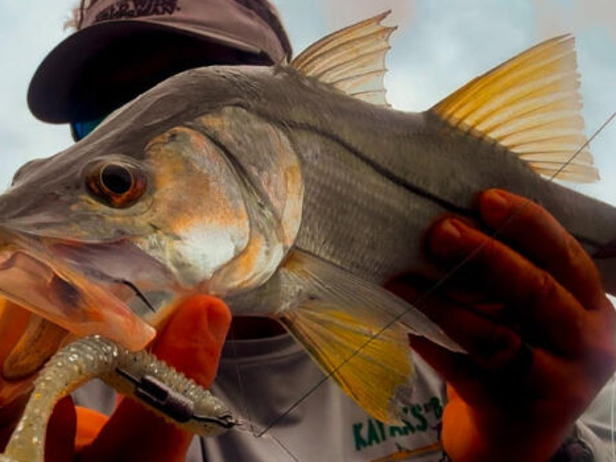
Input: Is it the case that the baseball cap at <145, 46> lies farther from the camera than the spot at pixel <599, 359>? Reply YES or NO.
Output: YES.
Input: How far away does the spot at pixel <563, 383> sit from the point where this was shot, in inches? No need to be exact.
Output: Approx. 15 in.
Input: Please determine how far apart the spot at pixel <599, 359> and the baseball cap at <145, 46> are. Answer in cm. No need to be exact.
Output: Approx. 43 cm.
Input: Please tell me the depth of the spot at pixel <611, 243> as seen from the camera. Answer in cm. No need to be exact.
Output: Approx. 37 cm.
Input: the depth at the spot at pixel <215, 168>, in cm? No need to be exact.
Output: Approx. 29 cm.
